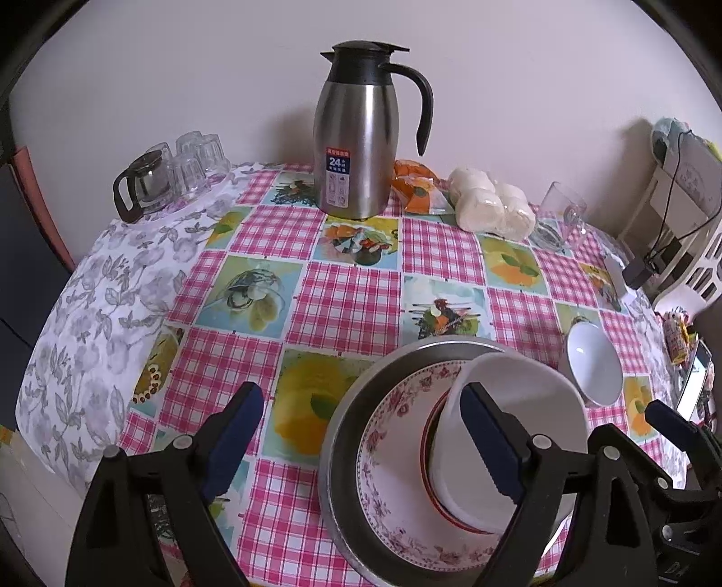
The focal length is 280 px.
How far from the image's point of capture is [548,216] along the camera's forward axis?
39.0 centimetres

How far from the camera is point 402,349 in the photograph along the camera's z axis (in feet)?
0.756

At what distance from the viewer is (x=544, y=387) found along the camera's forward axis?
0.152 metres

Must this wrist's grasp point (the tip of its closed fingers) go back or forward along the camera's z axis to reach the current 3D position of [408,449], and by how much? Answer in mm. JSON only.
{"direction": "forward", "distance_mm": 73}

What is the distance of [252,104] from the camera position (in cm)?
43.0

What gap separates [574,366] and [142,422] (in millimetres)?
525

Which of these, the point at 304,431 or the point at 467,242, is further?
the point at 467,242

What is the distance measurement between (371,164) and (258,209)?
20.3 cm

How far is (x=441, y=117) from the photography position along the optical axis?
43.3 cm

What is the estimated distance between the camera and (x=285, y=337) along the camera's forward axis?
0.294 meters

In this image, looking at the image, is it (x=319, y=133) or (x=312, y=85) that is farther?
(x=312, y=85)

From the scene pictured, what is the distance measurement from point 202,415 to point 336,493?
0.534 ft

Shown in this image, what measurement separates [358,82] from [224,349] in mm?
362

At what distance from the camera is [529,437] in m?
0.073

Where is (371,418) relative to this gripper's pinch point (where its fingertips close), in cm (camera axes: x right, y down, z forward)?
(0.9, 4.6, 6.6)

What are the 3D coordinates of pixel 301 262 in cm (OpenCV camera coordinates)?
(-7.7, -6.4, 35.9)

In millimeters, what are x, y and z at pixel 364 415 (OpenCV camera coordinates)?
(3, 78, 197)

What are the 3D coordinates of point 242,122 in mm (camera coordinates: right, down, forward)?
(-255, -410, 461)

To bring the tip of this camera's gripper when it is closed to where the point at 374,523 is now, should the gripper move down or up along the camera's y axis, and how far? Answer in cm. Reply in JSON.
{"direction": "down", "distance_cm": 11.2}

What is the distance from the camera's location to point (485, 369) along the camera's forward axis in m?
0.156

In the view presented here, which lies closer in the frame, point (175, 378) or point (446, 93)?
point (175, 378)

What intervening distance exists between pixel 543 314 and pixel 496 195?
200 mm

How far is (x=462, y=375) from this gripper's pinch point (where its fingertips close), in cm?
6.1

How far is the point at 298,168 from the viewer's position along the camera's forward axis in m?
0.512

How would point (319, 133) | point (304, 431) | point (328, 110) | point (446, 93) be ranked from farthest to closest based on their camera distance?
1. point (446, 93)
2. point (319, 133)
3. point (328, 110)
4. point (304, 431)

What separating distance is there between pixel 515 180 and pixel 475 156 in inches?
4.59

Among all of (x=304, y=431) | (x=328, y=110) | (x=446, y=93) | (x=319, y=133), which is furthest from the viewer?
(x=446, y=93)
